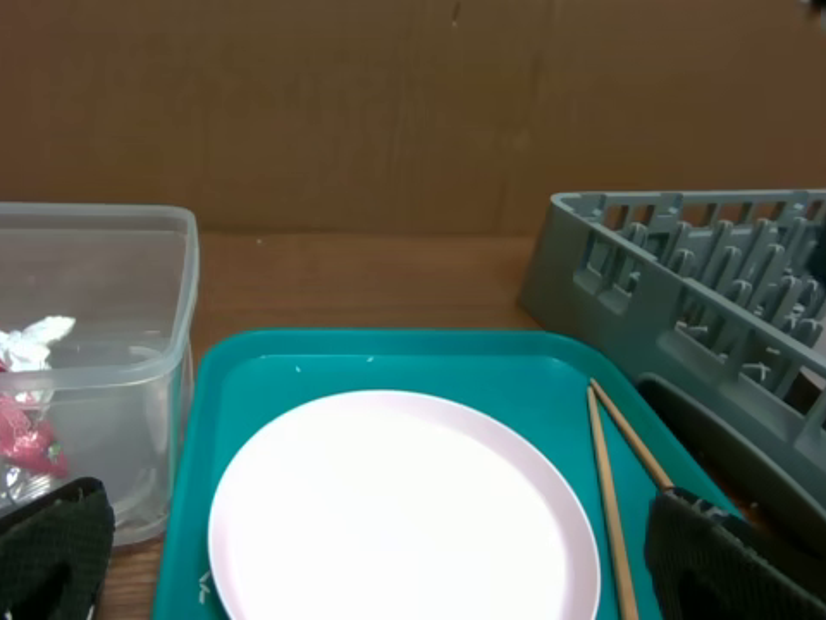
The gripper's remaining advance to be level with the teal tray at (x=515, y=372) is 289 mm.
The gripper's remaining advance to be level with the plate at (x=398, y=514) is 145 mm.
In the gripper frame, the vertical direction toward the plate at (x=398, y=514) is down.
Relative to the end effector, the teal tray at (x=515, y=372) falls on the right.
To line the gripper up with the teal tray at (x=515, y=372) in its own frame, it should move 100 mm right and 155 mm down.
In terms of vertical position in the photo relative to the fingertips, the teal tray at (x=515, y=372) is further up.
